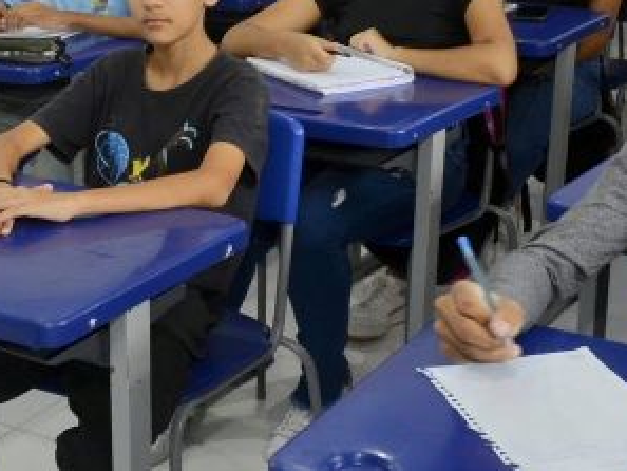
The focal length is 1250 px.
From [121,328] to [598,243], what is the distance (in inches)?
23.7

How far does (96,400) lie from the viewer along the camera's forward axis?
73.6 inches

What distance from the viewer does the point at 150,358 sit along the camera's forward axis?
1.84 metres

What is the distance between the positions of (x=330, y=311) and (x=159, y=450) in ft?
1.50

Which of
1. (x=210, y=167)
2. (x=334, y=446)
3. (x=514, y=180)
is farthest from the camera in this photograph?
(x=514, y=180)

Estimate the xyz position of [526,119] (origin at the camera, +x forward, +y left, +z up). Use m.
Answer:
(3.12, -0.52, 0.29)

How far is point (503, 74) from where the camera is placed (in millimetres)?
2638

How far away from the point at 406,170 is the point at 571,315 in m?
0.94

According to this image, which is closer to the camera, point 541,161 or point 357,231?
point 357,231

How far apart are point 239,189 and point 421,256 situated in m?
0.69

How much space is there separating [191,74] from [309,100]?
0.43m

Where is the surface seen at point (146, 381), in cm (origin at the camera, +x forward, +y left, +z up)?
(167, 22, -19)

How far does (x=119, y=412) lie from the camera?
1669 mm

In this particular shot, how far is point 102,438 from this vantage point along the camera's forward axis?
6.05 ft

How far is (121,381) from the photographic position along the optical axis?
1.63 meters

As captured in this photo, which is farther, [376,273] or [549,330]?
[376,273]

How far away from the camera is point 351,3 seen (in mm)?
2943

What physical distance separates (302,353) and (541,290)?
792 mm

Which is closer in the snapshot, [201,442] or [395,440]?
[395,440]

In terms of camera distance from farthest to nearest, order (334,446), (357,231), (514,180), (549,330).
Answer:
(514,180) > (357,231) > (549,330) > (334,446)

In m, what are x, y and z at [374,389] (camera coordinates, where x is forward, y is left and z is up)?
(1.29, -0.06, -0.16)

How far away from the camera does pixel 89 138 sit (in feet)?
7.01

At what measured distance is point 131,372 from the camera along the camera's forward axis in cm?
164
